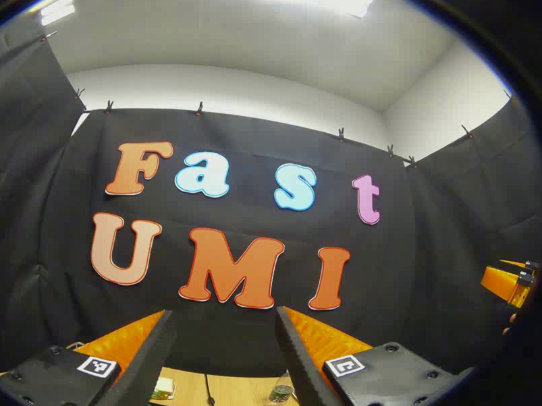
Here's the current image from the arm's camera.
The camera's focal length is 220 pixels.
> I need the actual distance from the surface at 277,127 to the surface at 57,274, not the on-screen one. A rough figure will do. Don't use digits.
one hundred forty-four centimetres
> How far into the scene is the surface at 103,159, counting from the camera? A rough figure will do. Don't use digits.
eighty-three centimetres
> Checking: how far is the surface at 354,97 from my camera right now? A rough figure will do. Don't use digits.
two hundred forty-six centimetres
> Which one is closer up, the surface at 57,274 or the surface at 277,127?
the surface at 57,274
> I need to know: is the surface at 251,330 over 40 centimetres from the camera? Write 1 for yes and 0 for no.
1
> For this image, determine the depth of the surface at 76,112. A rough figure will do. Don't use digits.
eighty-four centimetres
